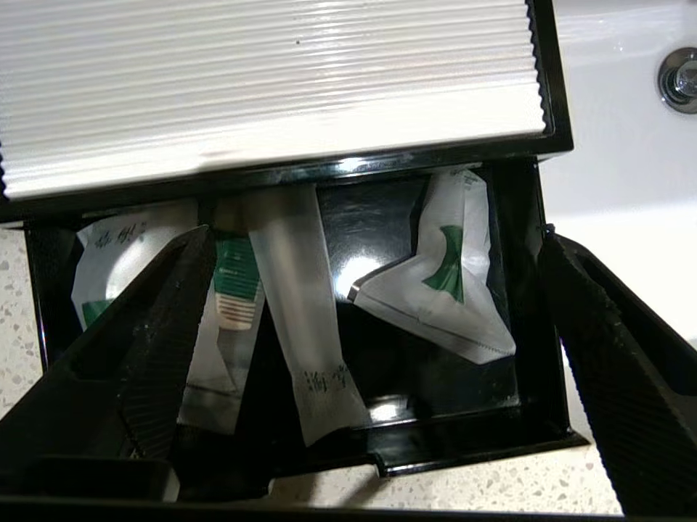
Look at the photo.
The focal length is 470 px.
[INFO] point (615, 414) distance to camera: 9.6 cm
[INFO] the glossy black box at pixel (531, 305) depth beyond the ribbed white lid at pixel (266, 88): 3.4 cm
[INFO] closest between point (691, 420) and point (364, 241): point (691, 420)
